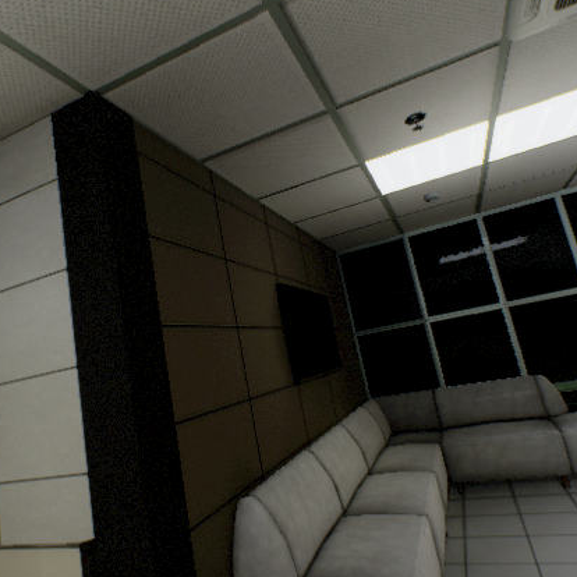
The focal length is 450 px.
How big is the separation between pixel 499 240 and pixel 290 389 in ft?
12.9

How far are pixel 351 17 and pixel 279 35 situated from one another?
34 cm

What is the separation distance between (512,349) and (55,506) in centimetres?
561

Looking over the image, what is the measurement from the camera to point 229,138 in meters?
2.90

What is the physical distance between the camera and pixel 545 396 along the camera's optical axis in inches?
221

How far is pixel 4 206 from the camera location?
7.70 feet

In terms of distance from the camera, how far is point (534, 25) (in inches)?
92.6

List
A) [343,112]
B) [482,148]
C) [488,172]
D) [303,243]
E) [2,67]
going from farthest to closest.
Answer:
[303,243], [488,172], [482,148], [343,112], [2,67]

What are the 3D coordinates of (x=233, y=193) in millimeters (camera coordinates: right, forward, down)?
(-467, 3642, -793)

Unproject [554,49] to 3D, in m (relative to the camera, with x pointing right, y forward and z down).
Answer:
(1.54, 2.70, -1.41)

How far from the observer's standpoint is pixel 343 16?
2049mm

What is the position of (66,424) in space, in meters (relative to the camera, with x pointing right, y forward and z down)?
(-1.07, 2.07, 0.65)

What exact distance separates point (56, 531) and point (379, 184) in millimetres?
3703

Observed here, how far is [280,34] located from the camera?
6.80ft

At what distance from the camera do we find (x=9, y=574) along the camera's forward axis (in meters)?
2.05

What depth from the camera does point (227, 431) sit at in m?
2.69

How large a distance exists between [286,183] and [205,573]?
286cm

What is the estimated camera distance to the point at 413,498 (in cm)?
356

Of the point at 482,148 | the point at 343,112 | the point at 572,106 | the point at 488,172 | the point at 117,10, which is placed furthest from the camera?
the point at 488,172

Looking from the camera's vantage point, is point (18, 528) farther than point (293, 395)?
No

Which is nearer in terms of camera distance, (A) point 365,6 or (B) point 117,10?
(B) point 117,10

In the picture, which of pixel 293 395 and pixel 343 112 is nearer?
pixel 343 112

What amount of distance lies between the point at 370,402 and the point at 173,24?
5260 mm
